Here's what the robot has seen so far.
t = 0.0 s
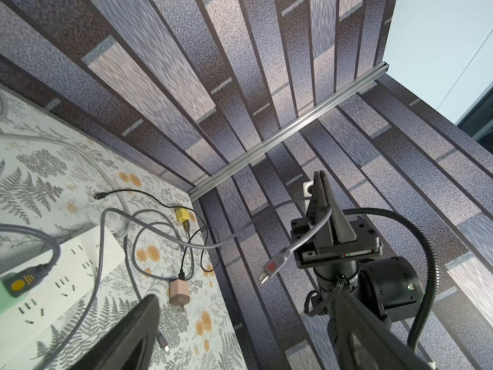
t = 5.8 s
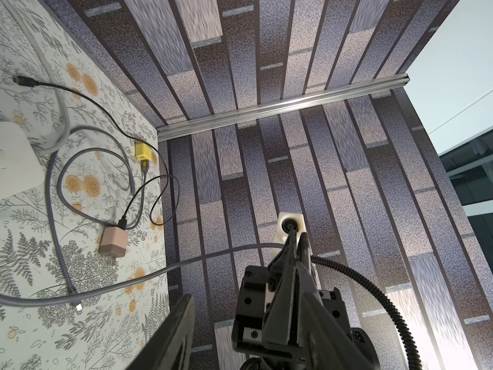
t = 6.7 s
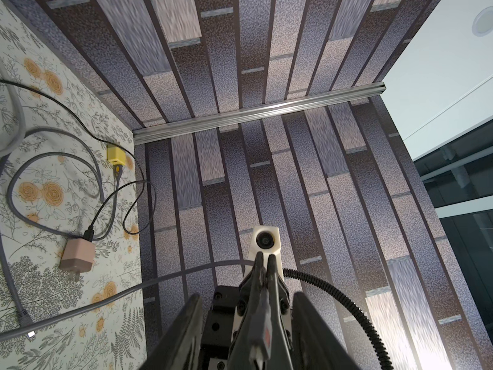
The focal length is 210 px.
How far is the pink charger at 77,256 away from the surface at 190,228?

I'd say 0.352 metres.

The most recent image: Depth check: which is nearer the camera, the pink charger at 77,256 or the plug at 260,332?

The plug, it seems.

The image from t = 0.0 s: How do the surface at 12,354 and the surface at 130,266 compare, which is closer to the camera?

The surface at 12,354 is closer to the camera.

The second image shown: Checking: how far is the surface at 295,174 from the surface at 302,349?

Approximately 0.672 metres.

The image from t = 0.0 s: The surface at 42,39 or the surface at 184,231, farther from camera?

The surface at 184,231, by depth.

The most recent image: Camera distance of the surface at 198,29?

Depth: 0.477 metres.

